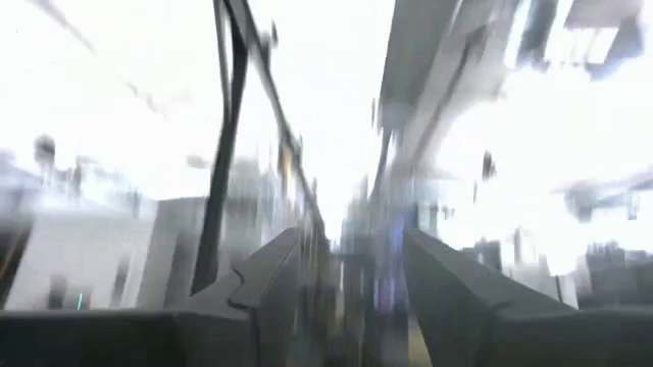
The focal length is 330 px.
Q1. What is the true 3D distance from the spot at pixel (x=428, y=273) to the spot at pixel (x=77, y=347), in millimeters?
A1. roughly 75 millimeters

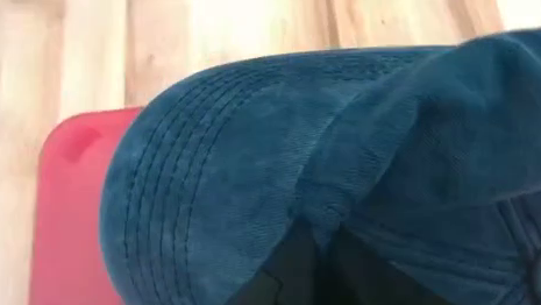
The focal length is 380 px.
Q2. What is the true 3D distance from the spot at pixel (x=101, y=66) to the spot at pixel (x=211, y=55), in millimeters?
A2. roughly 73 millimeters

